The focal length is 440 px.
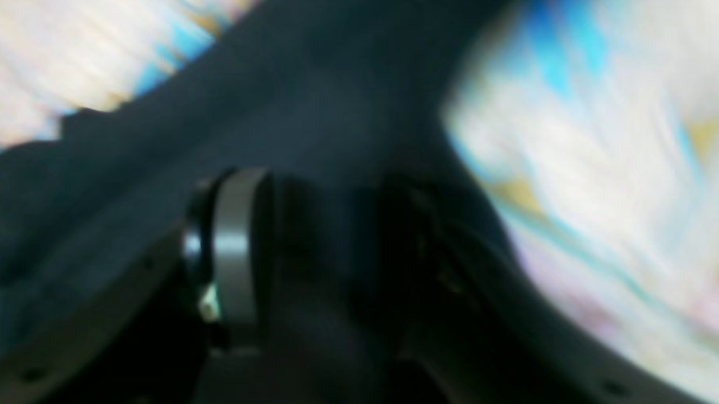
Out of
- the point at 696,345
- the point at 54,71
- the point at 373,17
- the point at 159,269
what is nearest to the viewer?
the point at 159,269

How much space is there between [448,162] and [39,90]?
315 mm

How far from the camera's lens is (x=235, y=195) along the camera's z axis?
88 millimetres

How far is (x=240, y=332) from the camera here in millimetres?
88

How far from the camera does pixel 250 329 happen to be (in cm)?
8.8

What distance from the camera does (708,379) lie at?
0.109m

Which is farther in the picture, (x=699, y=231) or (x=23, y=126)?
(x=23, y=126)

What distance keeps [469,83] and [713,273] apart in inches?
3.12

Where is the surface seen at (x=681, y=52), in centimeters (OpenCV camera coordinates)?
(8.2, -3.8, 12.1)

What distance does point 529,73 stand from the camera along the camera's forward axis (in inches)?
5.46

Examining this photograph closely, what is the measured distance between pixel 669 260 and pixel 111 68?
0.283m

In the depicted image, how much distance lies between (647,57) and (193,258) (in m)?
0.126

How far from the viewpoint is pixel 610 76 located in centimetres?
12.8

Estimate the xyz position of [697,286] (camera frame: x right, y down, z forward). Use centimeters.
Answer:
(8.2, 2.1, 11.3)

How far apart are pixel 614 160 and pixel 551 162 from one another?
1.5cm

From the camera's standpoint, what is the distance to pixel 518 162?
13.7cm

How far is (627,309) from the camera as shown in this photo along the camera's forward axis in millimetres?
119

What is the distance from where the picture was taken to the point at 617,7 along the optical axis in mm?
130

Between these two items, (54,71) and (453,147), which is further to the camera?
(54,71)

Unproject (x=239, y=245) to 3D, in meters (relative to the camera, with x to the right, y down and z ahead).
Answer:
(-0.024, 0.009, 0.083)

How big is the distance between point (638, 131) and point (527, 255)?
43mm

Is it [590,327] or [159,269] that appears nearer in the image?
[159,269]

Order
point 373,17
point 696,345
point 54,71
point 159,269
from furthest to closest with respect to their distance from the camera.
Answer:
1. point 54,71
2. point 373,17
3. point 696,345
4. point 159,269
